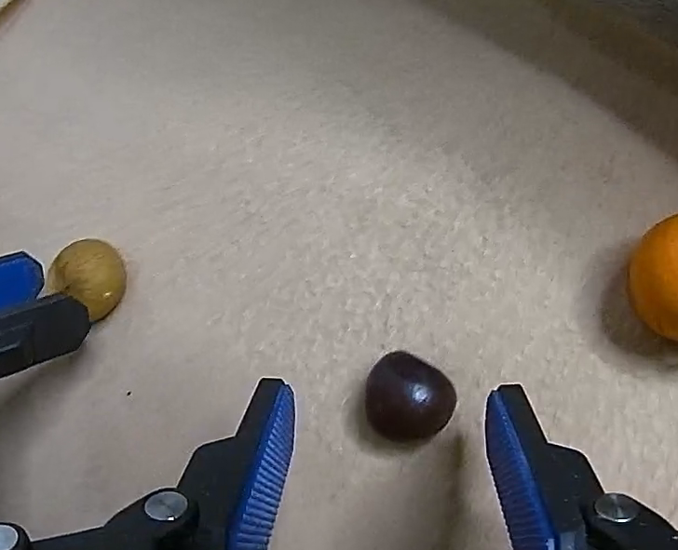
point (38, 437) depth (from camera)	18.0cm
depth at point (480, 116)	16.4cm
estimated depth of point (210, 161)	18.9cm
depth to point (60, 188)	20.8cm
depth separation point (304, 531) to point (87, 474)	2.4cm
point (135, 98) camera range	20.8cm
